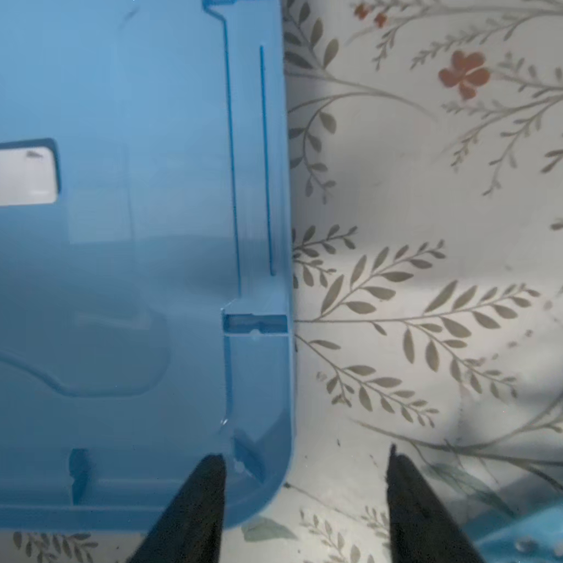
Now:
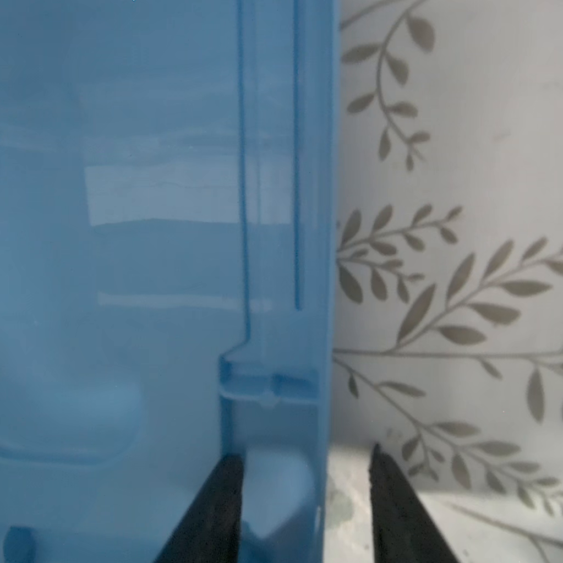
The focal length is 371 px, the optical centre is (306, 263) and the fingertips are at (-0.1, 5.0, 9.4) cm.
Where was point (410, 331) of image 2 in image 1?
[329, 306]
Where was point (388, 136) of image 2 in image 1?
[311, 183]
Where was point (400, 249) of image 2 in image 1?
[320, 253]
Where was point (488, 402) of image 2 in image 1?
[379, 350]
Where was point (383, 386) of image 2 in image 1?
[313, 343]
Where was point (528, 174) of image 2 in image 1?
[395, 206]
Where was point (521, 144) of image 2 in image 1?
[390, 188]
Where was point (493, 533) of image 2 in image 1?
[388, 440]
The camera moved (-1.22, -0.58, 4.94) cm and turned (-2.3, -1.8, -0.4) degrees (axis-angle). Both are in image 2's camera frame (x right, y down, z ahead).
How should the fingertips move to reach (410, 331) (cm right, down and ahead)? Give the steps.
In image 1: (329, 306)
Lens distortion: small
Without the rotation = (329, 306) rotated by (2.3, 1.8, 0.4) degrees = (340, 291)
Disparity in x = 340 − 410 = -70 px
Pixels from centre = 340 − 306 = 34 px
Depth = (focal length × move right − pixels from centre × move ahead) ÷ disparity = (371 × (-1.22) − 34 × 4.94) ÷ (-70) = (-452.62 − 167.96) ÷ (-70) = -620.58 ÷ (-70) = 8.9 cm
Right of the camera = (x − centre x) × depth ÷ focal length = (410 − 306) × 8.9 ÷ 371 = 2.5 cm
Down from the camera = (y − centre y) × depth ÷ focal length = (331 − 263) × 8.9 ÷ 371 = 1.6 cm
From the fingertips = (right, down, depth) − fingertips = (2.5, 1.6, 8.9) − (-0.1, 5.0, 9.4) = (2.6, -3.4, -0.5) cm
Between the fingers? no
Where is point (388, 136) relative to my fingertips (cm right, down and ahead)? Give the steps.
In image 1: (311, 183)
Lens distortion: small
Without the rotation = (311, 183) rotated by (2.3, 1.8, 0.4) degrees = (323, 167)
Disparity in x = 323 − 388 = -65 px
Pixels from centre = 323 − 306 = 17 px
Depth = (focal length × move right − pixels from centre × move ahead) ÷ disparity = (371 × (-1.22) − 17 × 4.94) ÷ (-65) = (-452.62 − 83.98) ÷ (-65) = -536.6 ÷ (-65) = 8.3 cm
Right of the camera ≈ 1.8 cm
Down from the camera ≈ -2.6 cm
From the fingertips = (right, down, depth) − fingertips = (1.8, -2.6, 8.3) − (-0.1, 5.0, 9.4) = (1.9, -7.6, -1.1) cm
Between the fingers? no
